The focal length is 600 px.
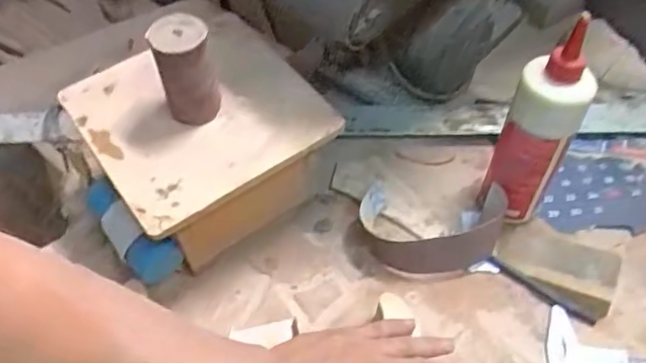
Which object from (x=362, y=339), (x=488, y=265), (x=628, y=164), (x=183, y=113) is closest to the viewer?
(x=362, y=339)

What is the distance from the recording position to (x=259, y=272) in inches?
23.75

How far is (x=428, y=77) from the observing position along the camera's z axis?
0.728 meters

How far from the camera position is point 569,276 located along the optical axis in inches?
23.03

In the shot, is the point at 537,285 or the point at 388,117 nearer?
the point at 537,285

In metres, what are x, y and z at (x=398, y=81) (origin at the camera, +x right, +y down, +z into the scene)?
(0.093, -0.122, 0.731)

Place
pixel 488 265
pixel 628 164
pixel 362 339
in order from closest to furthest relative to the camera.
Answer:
pixel 362 339
pixel 488 265
pixel 628 164

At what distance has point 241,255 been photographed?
1.997 feet

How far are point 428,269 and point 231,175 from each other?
8.91 inches

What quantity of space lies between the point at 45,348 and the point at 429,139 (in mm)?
501

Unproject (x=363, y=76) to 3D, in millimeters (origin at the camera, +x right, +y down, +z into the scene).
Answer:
(50, -129, 735)

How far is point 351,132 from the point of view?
2.299 ft

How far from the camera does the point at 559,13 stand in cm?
84.9

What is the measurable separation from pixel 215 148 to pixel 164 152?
0.044 metres

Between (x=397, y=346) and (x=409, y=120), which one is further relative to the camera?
(x=409, y=120)

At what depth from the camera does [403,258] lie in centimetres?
60.0

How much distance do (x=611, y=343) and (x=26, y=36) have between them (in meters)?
1.290

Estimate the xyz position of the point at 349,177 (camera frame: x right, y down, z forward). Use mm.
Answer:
(30, -5, 672)

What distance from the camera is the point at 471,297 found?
1.926ft

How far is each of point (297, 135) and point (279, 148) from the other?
1.9 centimetres

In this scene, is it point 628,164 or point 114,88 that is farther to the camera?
point 628,164

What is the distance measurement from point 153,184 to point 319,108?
15.8 centimetres

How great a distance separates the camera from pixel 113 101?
55.6cm
